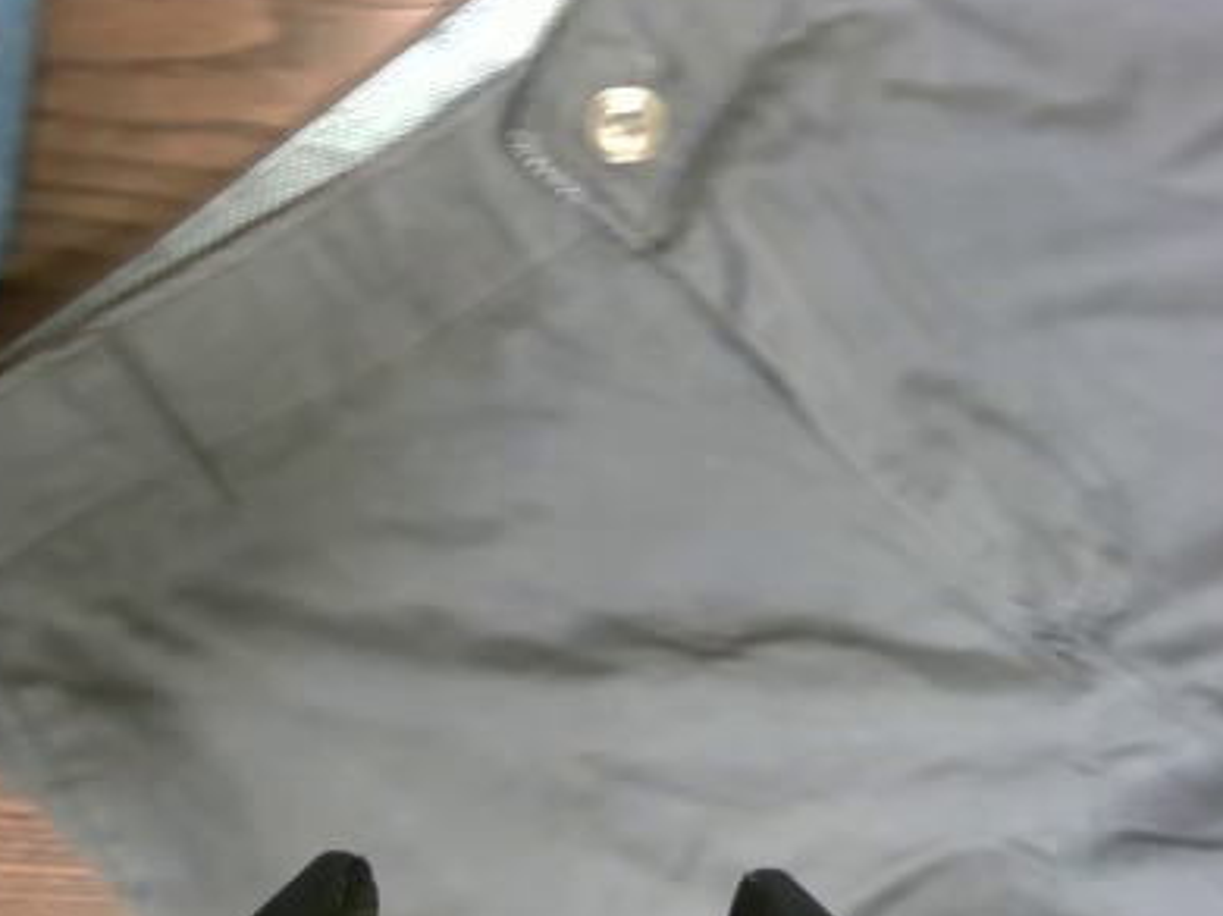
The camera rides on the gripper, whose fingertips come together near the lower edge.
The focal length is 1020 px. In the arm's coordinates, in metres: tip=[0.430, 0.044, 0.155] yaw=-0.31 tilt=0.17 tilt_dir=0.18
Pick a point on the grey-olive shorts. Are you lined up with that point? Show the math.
Grey-olive shorts: at (863, 497)
Spot straight below the gripper: (453, 436)
Gap right in the image ≈ 0.108 m
Gap up in the image ≈ -0.020 m
Image right, in the arm's axes = (cos(yaw), sin(yaw)) = (cos(-0.31), sin(-0.31)) = (0.952, -0.305)
Image up, in the arm's axes = (-sin(yaw), cos(yaw)) = (0.305, 0.952)
Move = gap right × image right + gap up × image up = 0.108 × (0.952, -0.305) + (-0.020) × (0.305, 0.952) = (0.097, -0.052) m
Goal = tip + move = (0.430, 0.044) + (0.097, -0.052) = (0.527, -0.008) m
Length of the move = √(0.097² + (-0.052)²) = 0.110 m
Lined up (within 0.02 m)? 0.110 ≥ 0.02, so no
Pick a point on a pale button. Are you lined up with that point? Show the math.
Pale button: at (628, 108)
Spot straight below the gripper: (453, 436)
Gap right in the image ≈ 0.040 m
Gap up in the image ≈ 0.074 m
Image right, in the arm's axes = (cos(yaw), sin(yaw)) = (cos(-0.31), sin(-0.31)) = (0.952, -0.305)
Image up, in the arm's axes = (-sin(yaw), cos(yaw)) = (0.305, 0.952)
Move = gap right × image right + gap up × image up = 0.040 × (0.952, -0.305) + 0.074 × (0.305, 0.952) = (0.061, 0.058) m
Goal = tip + move = (0.430, 0.044) + (0.061, 0.058) = (0.491, 0.102) m
Length of the move = √(0.061² + 0.058²) = 0.084 m
Lined up (within 0.02 m)? 0.084 ≥ 0.02, so no
